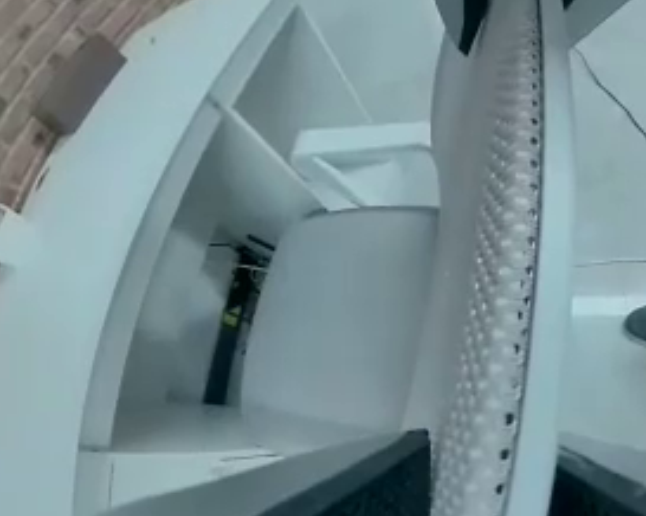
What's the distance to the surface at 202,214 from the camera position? 1048 millimetres
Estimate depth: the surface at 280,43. 764 millimetres
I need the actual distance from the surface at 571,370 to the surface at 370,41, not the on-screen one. 1369 millimetres
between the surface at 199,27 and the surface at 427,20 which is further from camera the surface at 427,20
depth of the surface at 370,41 1309 millimetres
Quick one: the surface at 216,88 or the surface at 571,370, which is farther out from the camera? the surface at 571,370
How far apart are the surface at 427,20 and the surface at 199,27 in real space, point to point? 899 millimetres
